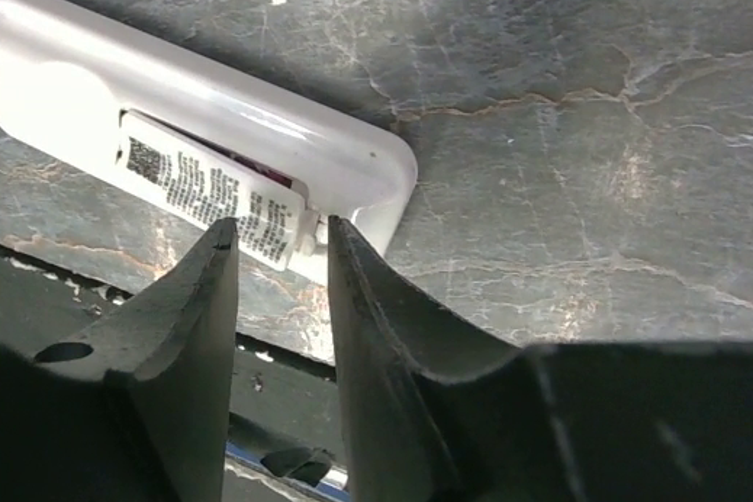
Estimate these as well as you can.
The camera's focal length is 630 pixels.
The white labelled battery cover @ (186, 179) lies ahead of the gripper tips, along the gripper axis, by 19 millimeters.
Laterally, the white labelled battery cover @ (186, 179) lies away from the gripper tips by 25 millimeters left.
